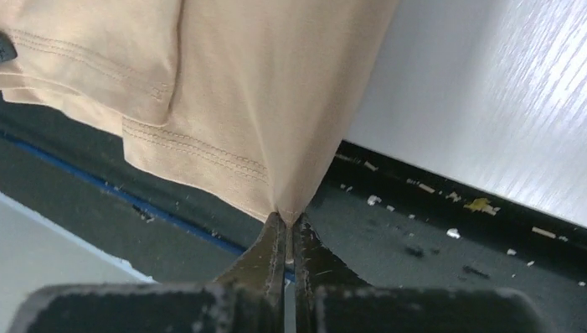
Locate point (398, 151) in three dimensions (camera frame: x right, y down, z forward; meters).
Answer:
(0.039, -0.005, 0.133)

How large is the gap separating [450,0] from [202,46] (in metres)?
0.090

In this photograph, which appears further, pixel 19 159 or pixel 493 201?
pixel 19 159

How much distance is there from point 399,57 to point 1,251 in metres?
0.404

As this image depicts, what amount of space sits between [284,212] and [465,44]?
8.1cm

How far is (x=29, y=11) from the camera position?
0.579 ft

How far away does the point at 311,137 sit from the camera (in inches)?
4.96

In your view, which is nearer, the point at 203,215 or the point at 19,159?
the point at 203,215

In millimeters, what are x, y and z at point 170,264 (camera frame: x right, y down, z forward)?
(-76, 61, 221)

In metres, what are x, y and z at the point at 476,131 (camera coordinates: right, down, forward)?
(0.060, -0.012, 0.119)

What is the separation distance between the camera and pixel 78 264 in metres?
0.279

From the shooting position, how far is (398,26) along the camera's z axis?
0.116 meters

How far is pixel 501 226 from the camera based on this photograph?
127mm

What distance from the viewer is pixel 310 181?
13.3cm

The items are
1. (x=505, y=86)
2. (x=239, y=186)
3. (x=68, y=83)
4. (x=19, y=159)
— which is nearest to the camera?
(x=505, y=86)

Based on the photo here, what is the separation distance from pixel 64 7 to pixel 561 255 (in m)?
0.227

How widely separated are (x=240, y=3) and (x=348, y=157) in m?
0.069

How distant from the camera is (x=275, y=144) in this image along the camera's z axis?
0.437 feet

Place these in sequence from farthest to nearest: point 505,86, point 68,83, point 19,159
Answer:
point 19,159 → point 68,83 → point 505,86

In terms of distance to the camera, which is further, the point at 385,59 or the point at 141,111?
the point at 141,111

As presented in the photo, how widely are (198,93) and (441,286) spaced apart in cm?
12.8

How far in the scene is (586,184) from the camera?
0.111m

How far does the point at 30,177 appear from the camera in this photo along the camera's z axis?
0.828ft
